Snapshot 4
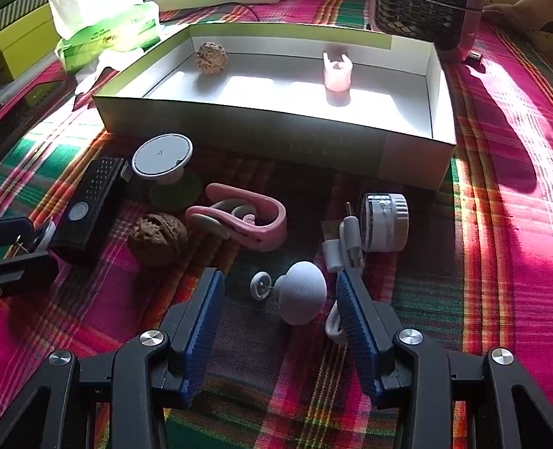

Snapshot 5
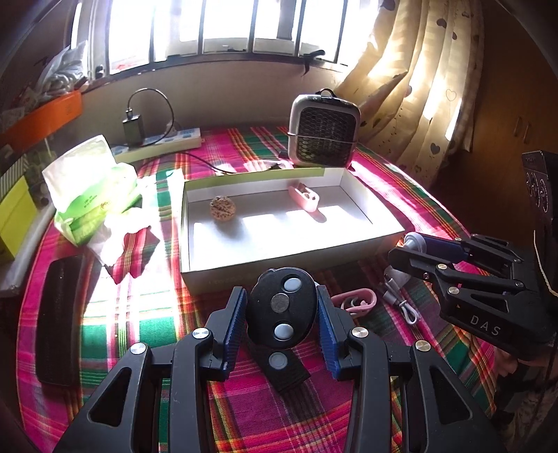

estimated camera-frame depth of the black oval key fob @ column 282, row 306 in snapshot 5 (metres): 0.103
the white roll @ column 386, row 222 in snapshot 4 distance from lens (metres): 0.132
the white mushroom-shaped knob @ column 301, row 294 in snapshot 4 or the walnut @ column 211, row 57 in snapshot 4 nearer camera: white mushroom-shaped knob
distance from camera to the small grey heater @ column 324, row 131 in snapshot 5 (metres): 0.315
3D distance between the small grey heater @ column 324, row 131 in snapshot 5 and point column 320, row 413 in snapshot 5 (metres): 0.366
